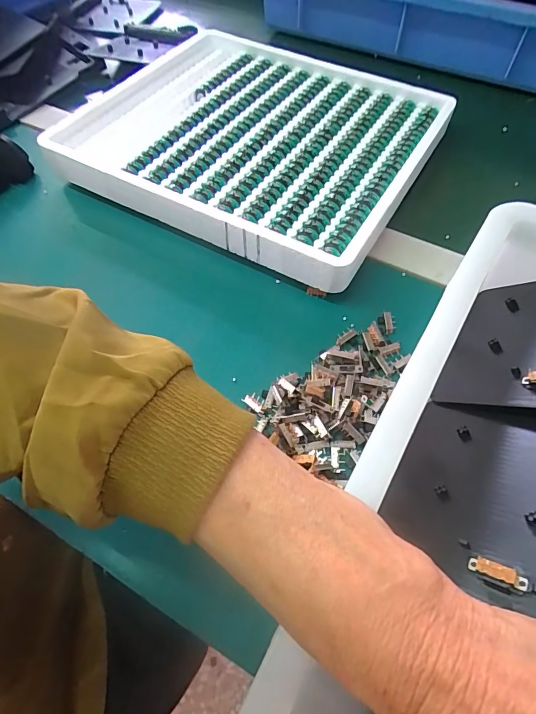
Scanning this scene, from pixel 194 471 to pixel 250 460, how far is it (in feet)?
0.07

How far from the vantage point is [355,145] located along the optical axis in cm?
38.6

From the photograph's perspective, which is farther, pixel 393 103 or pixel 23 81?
pixel 23 81

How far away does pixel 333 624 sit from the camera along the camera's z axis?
129 millimetres

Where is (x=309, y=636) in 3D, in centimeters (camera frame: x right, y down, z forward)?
(1.4, 9.4, 13.4)

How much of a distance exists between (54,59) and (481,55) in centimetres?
52.7

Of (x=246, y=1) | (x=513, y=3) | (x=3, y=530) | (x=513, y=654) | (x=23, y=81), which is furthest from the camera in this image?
(x=246, y=1)

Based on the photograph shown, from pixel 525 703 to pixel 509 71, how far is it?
23.25 inches

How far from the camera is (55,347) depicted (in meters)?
0.16

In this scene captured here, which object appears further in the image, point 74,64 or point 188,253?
point 74,64

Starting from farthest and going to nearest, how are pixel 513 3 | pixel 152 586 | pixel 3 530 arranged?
pixel 513 3
pixel 3 530
pixel 152 586

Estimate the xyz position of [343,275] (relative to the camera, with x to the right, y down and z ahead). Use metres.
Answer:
(0.056, -0.061, 0.297)

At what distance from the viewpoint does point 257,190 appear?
34.7cm

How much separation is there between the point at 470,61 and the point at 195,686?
3.713ft

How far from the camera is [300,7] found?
1.690ft

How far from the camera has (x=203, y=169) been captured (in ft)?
1.19

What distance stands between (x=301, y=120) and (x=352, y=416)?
31.6 centimetres

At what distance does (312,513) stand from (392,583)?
35 mm

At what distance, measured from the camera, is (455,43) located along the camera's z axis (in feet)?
1.56

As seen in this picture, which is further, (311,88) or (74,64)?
(74,64)

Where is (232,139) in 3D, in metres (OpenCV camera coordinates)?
(-0.034, -0.212, 0.386)

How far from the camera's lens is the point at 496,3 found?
429 mm

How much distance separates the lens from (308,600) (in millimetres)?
132
